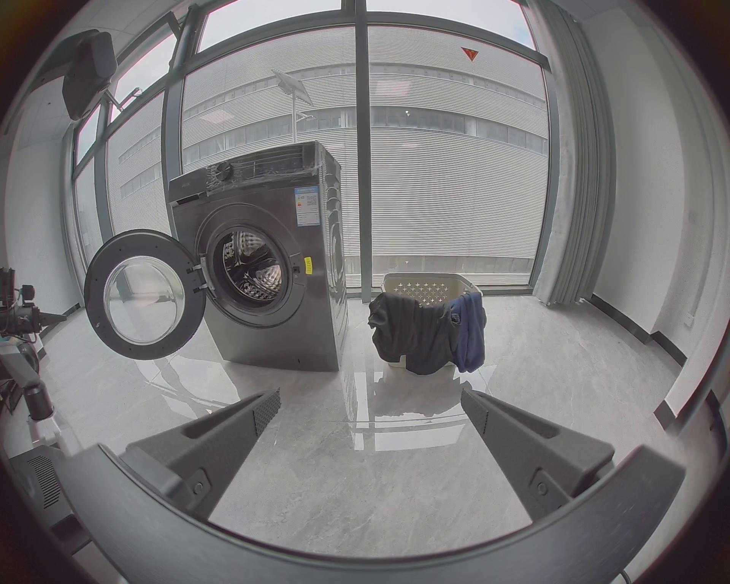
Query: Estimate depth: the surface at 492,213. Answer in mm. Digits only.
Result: 1232
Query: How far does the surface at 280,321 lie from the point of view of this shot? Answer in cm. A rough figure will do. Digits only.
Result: 68
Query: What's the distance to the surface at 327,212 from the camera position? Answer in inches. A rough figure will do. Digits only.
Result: 23
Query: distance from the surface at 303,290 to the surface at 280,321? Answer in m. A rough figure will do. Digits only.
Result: 0.17
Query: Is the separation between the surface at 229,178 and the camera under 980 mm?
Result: Yep
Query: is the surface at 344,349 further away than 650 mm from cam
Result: Yep
